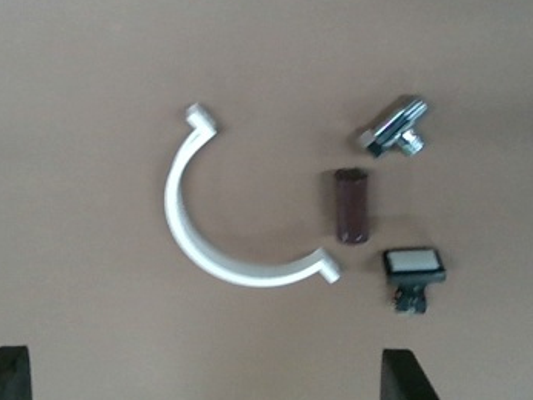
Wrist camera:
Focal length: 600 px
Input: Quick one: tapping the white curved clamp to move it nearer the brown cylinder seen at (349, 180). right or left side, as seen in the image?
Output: left
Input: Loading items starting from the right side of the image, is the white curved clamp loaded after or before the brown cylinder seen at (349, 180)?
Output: after
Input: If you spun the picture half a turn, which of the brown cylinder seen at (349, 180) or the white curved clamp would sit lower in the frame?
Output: the brown cylinder
